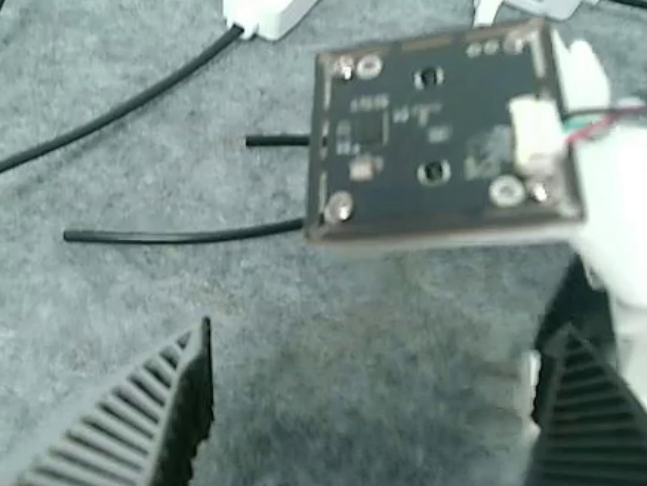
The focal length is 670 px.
Find the distance between the point at (2, 222) and the camera. A rough figure will do. Say it as you would aloud. One hundred eighty-three millimetres.
What is the distance between the camera and the point at (99, 132)? A rough figure will do. Say it as you would aloud. Two hundred one millimetres.
Can you estimate how far the point at (179, 351) is from the point at (171, 37)? A rough figure will do. Say it as you would aloud. One hundred forty millimetres.
Please determine how far apart the point at (99, 132) and the point at (196, 245) are. A rough figure will do. Say it as you would aloud. Forty-eight millimetres.
Which is more close to camera, the point at (171, 37) or the point at (179, 351)? The point at (179, 351).
Is the point at (600, 165) more than 57 millimetres from where the picture was taken? Yes.
